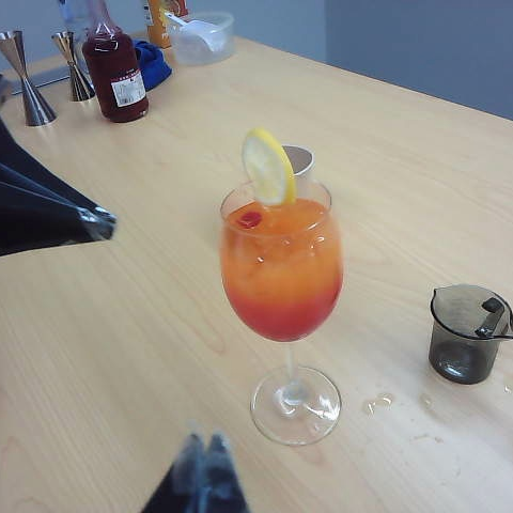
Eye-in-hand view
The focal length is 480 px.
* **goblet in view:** YES.
